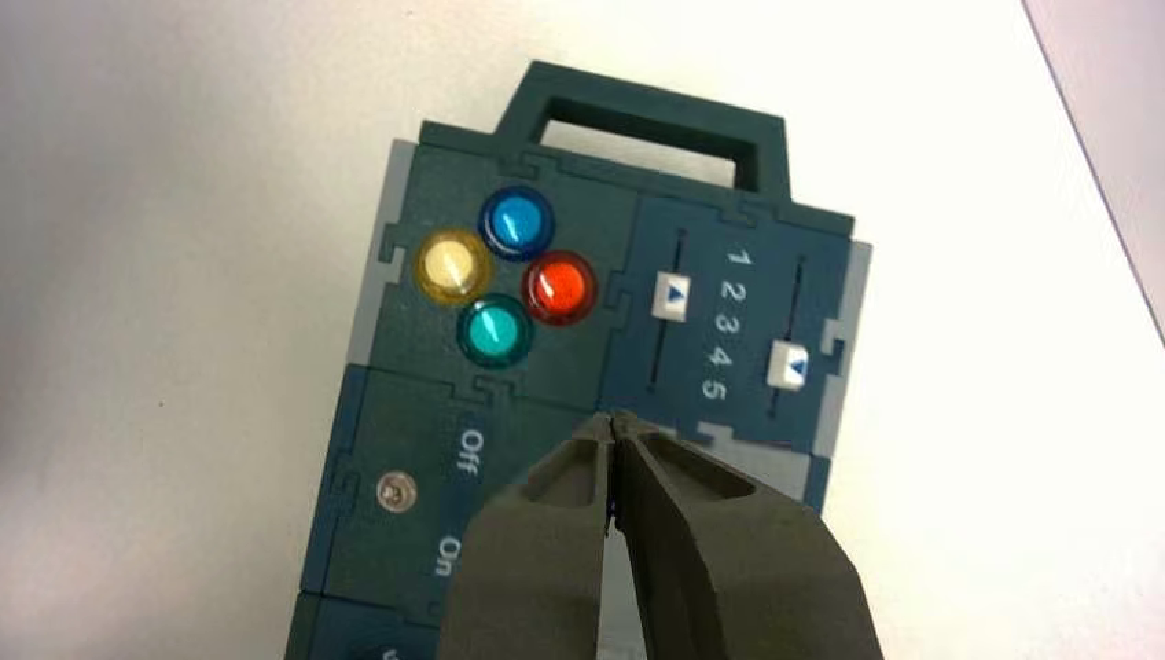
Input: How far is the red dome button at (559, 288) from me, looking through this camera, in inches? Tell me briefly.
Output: Depth: 9.6 inches.
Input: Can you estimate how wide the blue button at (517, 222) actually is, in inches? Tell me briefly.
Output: Around 1.2 inches across.
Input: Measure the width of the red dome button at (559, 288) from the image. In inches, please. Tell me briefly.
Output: I'd put it at 1.2 inches.
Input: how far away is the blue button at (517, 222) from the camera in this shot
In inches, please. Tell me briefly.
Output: 9.6 inches.
